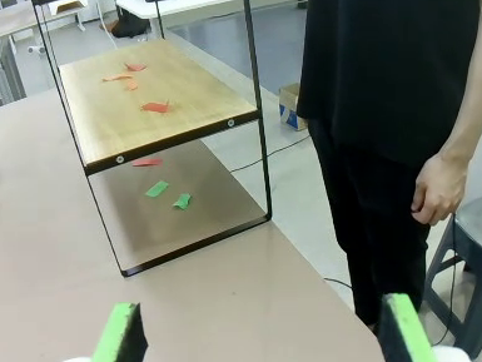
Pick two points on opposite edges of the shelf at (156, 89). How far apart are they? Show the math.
Actual size ~ 19.8 cm
Edge pixels: (73, 115), (210, 73)
Size in the image = sqrt((210 - 73)**2 + (115 - 73)**2) = 143 px
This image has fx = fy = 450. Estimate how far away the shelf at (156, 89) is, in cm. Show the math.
Distance from the camera = focal length * actual size / size in the image = 450 * 19.8 / 143 = 62.3 cm
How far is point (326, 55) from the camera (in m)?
0.736
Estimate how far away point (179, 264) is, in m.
0.543
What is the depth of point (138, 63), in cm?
70.9
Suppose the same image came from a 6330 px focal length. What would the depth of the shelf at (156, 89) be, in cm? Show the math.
Distance from the camera = focal length * actual size / size in the image = 6330 * 19.8 / 143 = 876.5 cm
